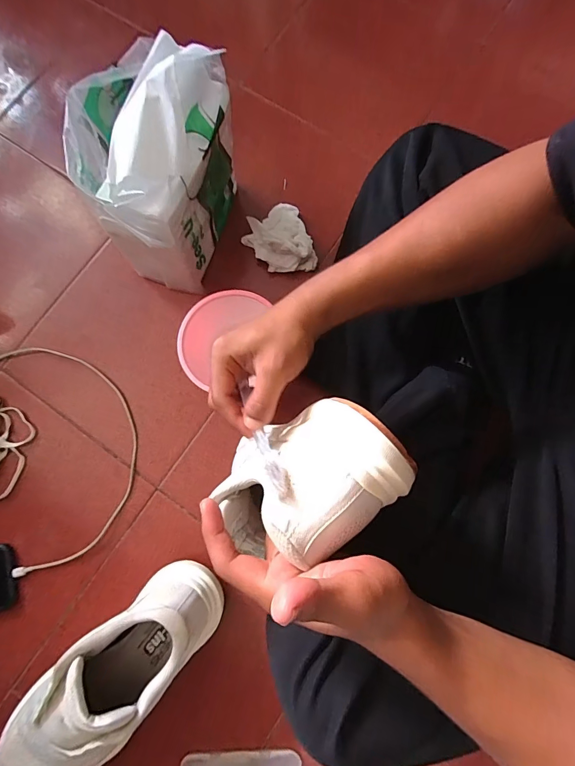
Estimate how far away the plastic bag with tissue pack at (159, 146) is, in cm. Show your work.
Edge pixels: (162, 29), (182, 291)
Real span ≈ 33.8 cm
Span in pixels = √((182 − 162)² + (291 − 29)²) = 263 px
Focal length ≈ 380 px
Distance from the camera = focal length × real span ÷ span in pixels = 380 × 33.8 ÷ 263 = 48.8 cm
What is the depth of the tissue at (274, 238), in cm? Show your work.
Edge pixels: (240, 240), (313, 240)
Real span ≈ 10.8 cm
Span in pixels = 313 − 240 = 73 px
Distance from the camera = focal length × real span ÷ span in pixels = 380 × 10.8 ÷ 73 = 56.2 cm
